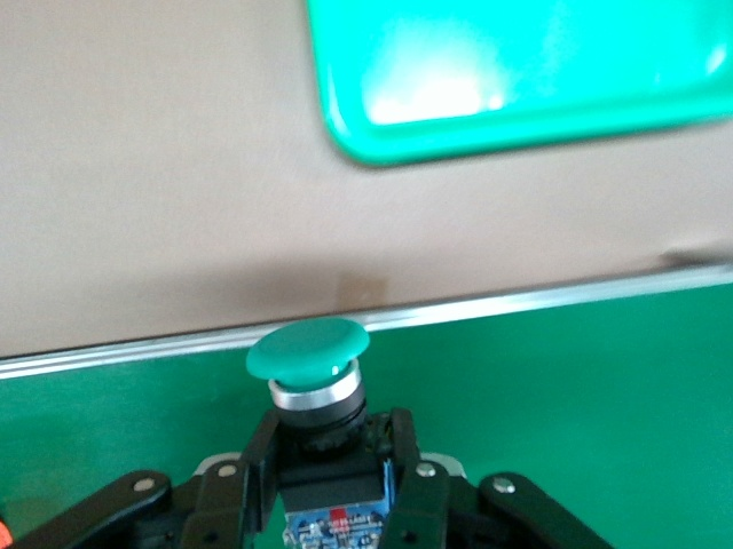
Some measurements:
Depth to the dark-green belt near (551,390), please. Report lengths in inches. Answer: 8.0 inches.
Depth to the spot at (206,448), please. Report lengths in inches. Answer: 8.0 inches.
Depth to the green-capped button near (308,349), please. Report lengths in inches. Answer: 5.4 inches.
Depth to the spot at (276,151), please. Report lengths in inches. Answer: 9.8 inches.
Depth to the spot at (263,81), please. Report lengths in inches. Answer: 9.6 inches.
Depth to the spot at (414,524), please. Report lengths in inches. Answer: 3.5 inches.
